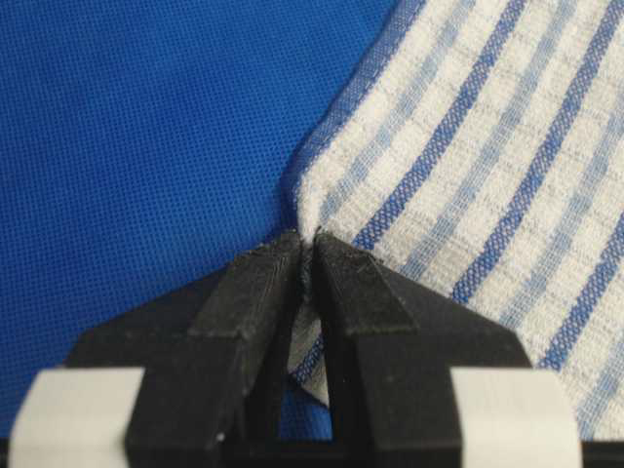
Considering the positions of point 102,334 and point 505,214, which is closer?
point 102,334

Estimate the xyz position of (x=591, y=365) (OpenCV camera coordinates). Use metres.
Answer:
(0.070, 0.033, 0.149)

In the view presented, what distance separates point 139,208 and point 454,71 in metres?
0.092

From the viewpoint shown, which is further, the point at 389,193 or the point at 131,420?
the point at 389,193

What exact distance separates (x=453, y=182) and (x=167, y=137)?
75 mm

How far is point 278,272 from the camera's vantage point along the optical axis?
0.391 feet

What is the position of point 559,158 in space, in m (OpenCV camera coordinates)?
(0.069, -0.019, 0.165)

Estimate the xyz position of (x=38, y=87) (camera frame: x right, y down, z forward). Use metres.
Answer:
(-0.069, -0.038, 0.164)

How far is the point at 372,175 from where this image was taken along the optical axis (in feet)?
0.521

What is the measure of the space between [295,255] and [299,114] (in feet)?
0.144

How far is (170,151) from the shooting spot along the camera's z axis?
0.524 feet

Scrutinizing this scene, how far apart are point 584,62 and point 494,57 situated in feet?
0.083

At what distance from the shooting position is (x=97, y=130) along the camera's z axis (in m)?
0.161

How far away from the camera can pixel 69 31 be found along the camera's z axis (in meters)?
0.167

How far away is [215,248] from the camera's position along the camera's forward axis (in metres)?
0.155

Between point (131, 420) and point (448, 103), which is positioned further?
point (448, 103)

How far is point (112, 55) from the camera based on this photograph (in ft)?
0.543

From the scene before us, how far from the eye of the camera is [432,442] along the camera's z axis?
2.59 inches

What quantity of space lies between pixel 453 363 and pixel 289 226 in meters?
0.086

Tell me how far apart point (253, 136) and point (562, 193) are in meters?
0.082

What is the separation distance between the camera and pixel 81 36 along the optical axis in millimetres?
167
